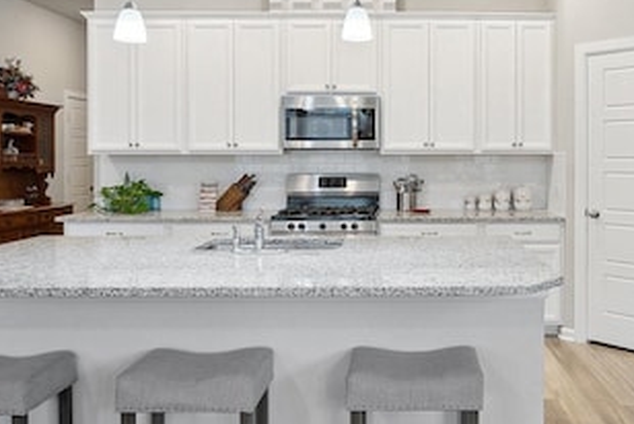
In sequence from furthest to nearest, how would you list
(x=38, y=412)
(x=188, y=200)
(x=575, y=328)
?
(x=188, y=200) > (x=575, y=328) > (x=38, y=412)

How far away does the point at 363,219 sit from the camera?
484 centimetres

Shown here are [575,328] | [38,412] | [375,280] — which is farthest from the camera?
[575,328]

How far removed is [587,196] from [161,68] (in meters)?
3.26

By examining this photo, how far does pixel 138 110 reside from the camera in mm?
5320

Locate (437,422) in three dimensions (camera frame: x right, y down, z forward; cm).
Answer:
(45, 77, 250)

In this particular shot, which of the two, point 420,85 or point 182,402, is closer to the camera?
point 182,402

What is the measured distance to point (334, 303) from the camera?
251cm

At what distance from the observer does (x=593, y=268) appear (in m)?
4.43

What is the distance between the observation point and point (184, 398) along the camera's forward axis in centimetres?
222

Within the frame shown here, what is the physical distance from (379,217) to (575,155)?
4.78 feet

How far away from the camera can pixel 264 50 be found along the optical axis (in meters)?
5.12

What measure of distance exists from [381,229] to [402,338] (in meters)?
2.35

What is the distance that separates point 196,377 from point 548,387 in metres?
2.26

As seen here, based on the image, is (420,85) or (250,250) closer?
(250,250)

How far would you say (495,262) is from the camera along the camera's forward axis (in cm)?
251

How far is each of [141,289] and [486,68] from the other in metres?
3.44

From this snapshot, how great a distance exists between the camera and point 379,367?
226 cm

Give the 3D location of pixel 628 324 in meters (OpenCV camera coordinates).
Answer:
(2.04, 0.74, 4.24)

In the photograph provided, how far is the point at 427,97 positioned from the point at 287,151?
3.73 feet

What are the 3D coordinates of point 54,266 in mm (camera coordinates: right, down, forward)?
(-928, 188, 2666)

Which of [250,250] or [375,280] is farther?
[250,250]

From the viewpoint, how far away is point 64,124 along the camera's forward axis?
316 inches
